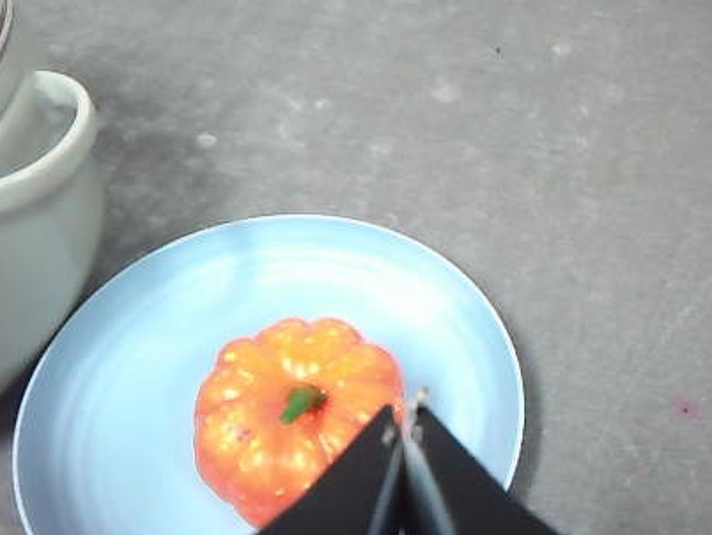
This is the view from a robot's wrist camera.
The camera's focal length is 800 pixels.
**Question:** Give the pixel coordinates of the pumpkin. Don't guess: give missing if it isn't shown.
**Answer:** (291, 417)

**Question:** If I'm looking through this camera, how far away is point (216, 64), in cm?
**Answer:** 51.1 cm

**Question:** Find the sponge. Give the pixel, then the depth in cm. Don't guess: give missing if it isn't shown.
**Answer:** missing

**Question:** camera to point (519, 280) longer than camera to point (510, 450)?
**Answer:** Yep

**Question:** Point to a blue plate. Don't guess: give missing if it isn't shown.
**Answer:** (126, 417)

